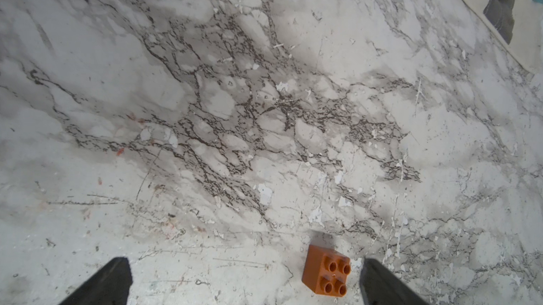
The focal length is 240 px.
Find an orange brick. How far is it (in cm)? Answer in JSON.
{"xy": [326, 265], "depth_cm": 19.6}
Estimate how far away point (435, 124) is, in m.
0.29
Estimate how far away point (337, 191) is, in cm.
23.1
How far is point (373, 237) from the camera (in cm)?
24.7
